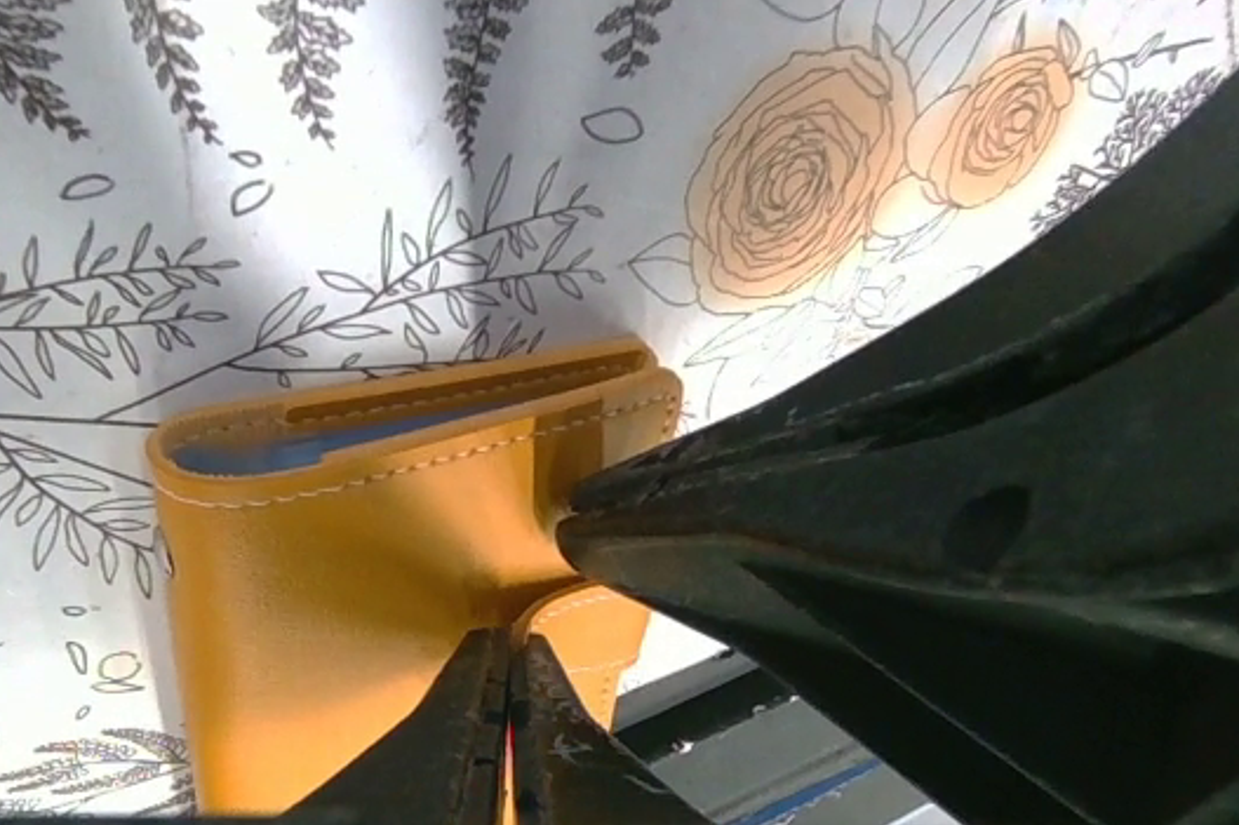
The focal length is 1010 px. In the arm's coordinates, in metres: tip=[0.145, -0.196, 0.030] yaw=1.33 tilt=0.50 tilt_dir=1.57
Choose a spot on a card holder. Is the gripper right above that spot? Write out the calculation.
Card holder: pixel (358, 501)
Going straight down, the gripper lands at: (440, 556)
Error right in the image ≈ -0.016 m
Error up in the image ≈ 0.032 m
Image right, in the arm's axes = (cos(yaw), sin(yaw)) = (cos(1.33), sin(1.33)) = (0.238, 0.971)
Image up, in the arm's axes = (-sin(yaw), cos(yaw)) = (-0.971, 0.238)
Move = error right × image right + error up × image up = -0.016 × (0.238, 0.971) + 0.032 × (-0.971, 0.238) = (-0.035, -0.008) m
Target = tip + move = (0.145, -0.196) + (-0.035, -0.008) = (0.110, -0.204) m
Length of the move = √((-0.035)² + (-0.008)²) = 0.036 m
Lined up (within 0.02 m)? 0.036 ≥ 0.02, so no
